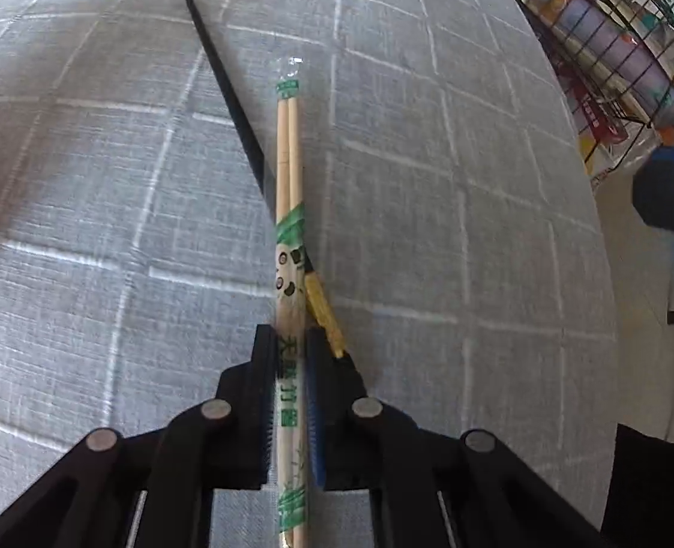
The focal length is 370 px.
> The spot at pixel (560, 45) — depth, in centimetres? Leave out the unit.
39.1
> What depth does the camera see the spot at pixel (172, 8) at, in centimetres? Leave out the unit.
15.6
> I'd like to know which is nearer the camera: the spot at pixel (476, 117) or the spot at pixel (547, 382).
spot at pixel (547, 382)
